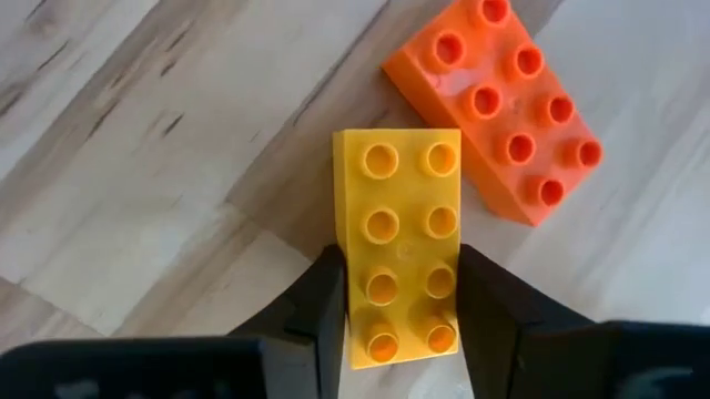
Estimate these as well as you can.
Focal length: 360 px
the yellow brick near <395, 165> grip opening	2.8 cm
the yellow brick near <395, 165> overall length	5.7 cm
